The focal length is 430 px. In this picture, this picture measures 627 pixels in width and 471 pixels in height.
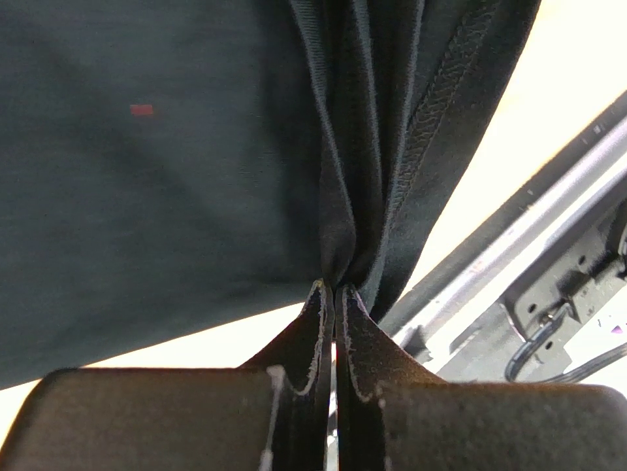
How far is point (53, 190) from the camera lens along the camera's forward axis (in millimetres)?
130

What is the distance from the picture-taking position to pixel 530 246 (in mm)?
230

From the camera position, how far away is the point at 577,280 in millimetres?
238

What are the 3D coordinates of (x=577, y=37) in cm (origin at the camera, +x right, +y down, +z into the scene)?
(12.0, -9.0, 18.5)

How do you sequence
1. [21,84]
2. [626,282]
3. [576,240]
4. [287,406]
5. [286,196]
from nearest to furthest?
[287,406] < [21,84] < [286,196] < [576,240] < [626,282]

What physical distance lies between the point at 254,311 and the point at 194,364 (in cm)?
3.3

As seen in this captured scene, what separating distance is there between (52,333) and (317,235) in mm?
95

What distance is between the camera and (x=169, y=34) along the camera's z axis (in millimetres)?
123

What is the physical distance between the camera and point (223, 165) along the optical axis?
0.142 m

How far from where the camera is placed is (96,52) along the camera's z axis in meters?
0.119

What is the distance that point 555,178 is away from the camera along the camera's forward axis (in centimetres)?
23.9

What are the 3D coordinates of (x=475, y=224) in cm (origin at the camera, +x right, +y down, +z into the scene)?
(7.9, -0.6, 20.3)

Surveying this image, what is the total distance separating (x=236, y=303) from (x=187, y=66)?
0.084m

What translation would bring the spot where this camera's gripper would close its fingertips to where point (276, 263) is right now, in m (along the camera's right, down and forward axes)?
(-0.021, -0.010, 0.011)

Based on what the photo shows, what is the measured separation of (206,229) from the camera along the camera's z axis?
0.486 ft

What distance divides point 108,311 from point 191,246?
36mm

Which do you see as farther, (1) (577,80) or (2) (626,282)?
(2) (626,282)

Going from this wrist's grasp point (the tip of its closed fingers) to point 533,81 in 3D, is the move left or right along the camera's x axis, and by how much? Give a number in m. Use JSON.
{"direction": "right", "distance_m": 0.091}

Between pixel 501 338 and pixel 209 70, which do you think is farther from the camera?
pixel 501 338

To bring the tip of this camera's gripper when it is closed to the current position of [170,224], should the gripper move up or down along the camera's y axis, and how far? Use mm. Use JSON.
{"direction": "up", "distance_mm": 24}

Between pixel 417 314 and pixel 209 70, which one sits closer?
pixel 209 70

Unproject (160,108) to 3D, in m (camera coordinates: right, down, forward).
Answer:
(-0.046, -0.038, 0.130)

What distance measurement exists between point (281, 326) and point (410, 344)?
8.2cm

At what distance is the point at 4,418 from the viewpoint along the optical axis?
0.491ft

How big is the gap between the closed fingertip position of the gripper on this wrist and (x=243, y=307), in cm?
3.9

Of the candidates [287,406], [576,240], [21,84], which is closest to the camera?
[287,406]

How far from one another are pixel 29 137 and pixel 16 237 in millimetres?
31
